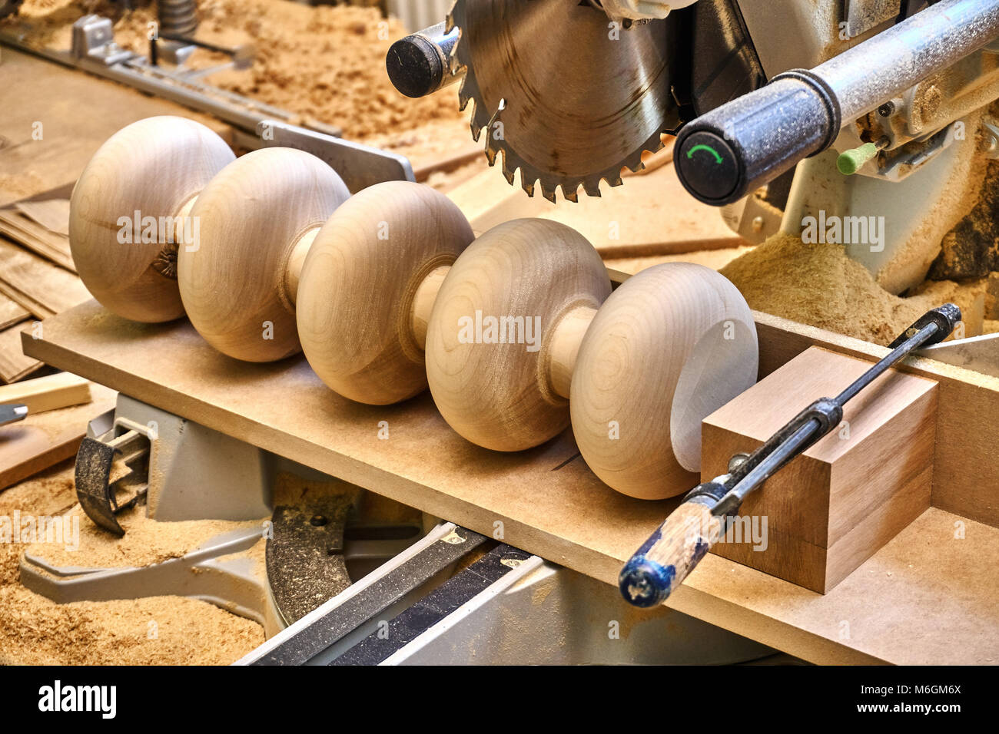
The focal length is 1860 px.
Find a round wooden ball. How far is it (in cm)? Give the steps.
Position in the image: (660, 377)
Opposite edges: (612, 487), (705, 269)
Size in pixels = √((705 - 612)² + (487 - 269)²) = 237 px
Actual size ≈ 18.4 cm
Depth = focal length · actual size / size in pixels = 1860 · 18.4 / 237 = 144.4 cm
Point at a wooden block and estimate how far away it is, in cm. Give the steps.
Position in the image: (831, 471)
Opposite edges: (751, 565), (903, 374)
Size in pixels = √((903 - 751)² + (565 - 374)²) = 244 px
Actual size ≈ 18.5 cm
Depth = focal length · actual size / size in pixels = 1860 · 18.5 / 244 = 141.0 cm
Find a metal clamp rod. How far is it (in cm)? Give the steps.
Position in the image: (750, 474)
Opposite edges: (622, 594), (951, 304)
Size in pixels = √((951 - 622)² + (594 - 304)²) = 439 px
Actual size ≈ 30.5 cm
Depth = focal length · actual size / size in pixels = 1860 · 30.5 / 439 = 129.2 cm
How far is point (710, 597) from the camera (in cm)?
140.6
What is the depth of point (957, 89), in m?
1.473
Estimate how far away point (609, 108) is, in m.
1.584
